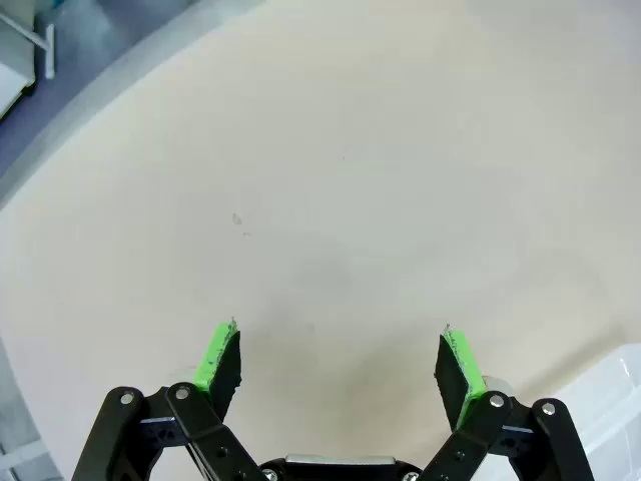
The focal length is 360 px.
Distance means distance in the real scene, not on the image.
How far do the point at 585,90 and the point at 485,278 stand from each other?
186 mm

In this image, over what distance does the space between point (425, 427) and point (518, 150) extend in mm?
205

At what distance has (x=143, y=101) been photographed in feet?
0.911

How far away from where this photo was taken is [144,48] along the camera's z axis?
124.3 centimetres

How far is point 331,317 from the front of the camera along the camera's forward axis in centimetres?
23.7

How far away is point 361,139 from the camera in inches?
9.69

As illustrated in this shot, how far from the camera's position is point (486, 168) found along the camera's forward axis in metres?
0.232

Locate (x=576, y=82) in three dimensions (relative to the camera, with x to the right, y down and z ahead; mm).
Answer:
(212, -135, 226)

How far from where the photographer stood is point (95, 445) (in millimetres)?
71

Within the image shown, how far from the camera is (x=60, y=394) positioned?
0.265m

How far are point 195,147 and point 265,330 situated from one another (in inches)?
5.83

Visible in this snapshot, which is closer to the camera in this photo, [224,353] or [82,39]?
[224,353]

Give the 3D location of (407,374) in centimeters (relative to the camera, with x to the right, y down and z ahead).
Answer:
(5.7, 8.5, 22.7)

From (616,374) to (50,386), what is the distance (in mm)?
501

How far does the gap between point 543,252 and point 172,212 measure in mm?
273

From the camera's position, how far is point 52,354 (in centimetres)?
27.0

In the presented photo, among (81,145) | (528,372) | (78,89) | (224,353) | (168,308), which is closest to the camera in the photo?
(224,353)

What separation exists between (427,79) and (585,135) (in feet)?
0.443

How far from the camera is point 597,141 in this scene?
220 mm

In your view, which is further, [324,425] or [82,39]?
[82,39]

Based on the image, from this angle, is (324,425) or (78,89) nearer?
(324,425)

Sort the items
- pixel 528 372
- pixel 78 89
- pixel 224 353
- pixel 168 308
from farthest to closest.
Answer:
1. pixel 78 89
2. pixel 168 308
3. pixel 528 372
4. pixel 224 353

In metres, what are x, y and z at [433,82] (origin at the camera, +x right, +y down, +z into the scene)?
(0.084, -0.121, 0.243)
